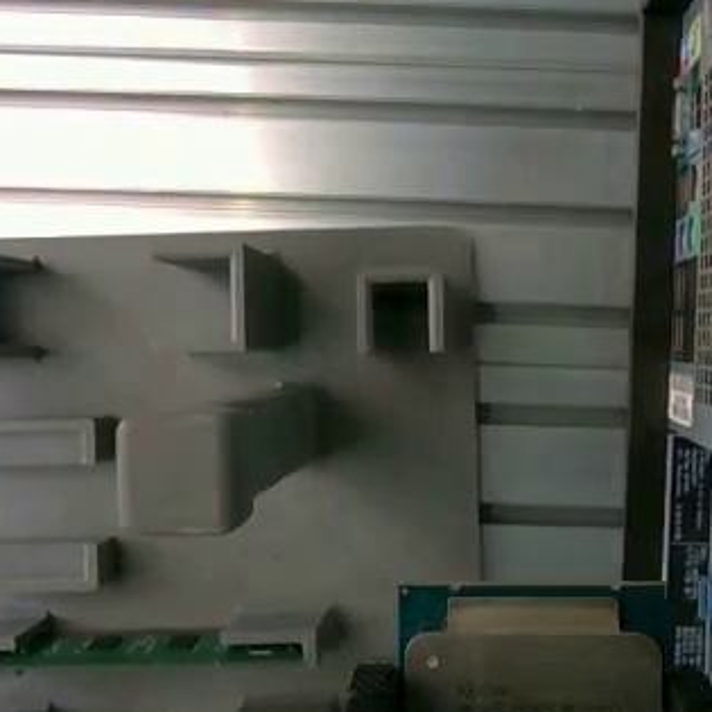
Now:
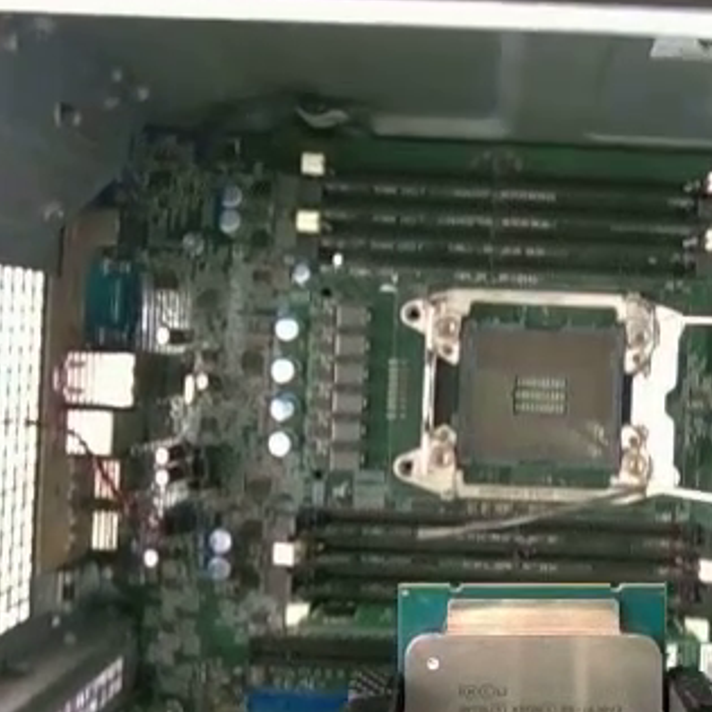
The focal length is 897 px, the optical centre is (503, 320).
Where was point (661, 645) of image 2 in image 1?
on the gripper
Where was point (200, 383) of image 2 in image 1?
out of view
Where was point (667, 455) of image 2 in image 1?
out of view
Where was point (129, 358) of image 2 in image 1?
out of view
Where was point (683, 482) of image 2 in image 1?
out of view
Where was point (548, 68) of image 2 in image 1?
out of view
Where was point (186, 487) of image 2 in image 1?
out of view
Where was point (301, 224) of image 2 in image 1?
out of view
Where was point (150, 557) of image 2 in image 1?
out of view
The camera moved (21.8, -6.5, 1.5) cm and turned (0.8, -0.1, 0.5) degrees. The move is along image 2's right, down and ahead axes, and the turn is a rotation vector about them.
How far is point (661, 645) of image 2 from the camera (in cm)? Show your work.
In image 1: it moves with the camera, so can't triangulate
Depth ≈ 14.8 cm
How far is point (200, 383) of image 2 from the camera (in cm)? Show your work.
In image 1: out of view, so can't triangulate
Depth ≈ 31.4 cm
